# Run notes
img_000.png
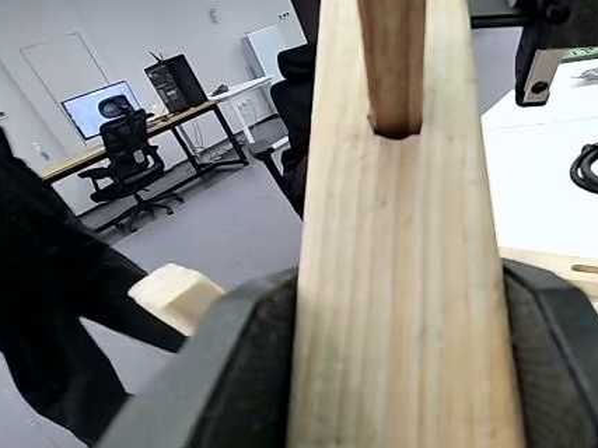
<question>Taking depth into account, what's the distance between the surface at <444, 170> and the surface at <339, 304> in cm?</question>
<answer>Approx. 3.8cm.</answer>
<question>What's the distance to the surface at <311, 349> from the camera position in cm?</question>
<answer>Approx. 7.6cm.</answer>
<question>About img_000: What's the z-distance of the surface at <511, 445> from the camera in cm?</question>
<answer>Approx. 6.1cm.</answer>
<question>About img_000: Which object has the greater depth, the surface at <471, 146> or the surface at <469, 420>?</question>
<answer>The surface at <471, 146>.</answer>
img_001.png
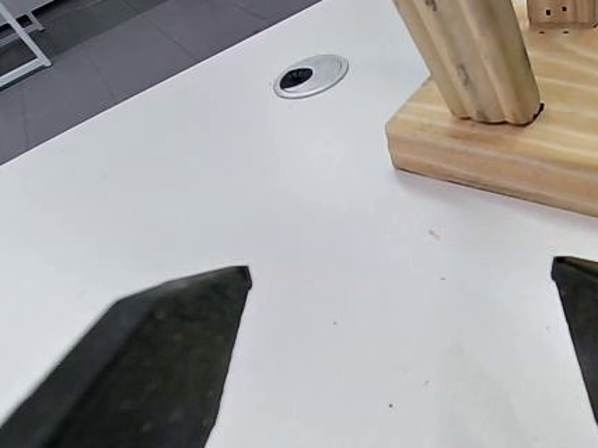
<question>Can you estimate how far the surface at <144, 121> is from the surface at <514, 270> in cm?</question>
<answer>Approx. 34.8cm.</answer>
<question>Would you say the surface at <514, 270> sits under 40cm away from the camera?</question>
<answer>Yes.</answer>
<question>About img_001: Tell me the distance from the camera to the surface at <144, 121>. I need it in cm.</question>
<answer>Approx. 41.3cm.</answer>
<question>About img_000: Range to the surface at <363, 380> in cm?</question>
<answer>Approx. 7.2cm.</answer>
